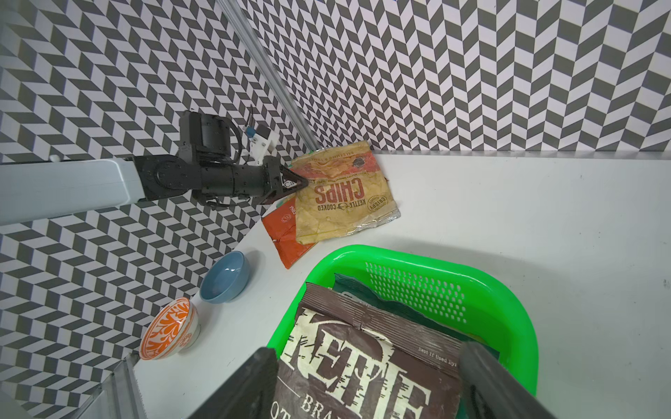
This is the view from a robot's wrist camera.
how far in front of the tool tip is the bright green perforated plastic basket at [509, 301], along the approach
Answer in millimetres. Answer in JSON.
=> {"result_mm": 101}
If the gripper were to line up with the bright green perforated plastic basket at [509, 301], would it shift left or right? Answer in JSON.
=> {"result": "right"}
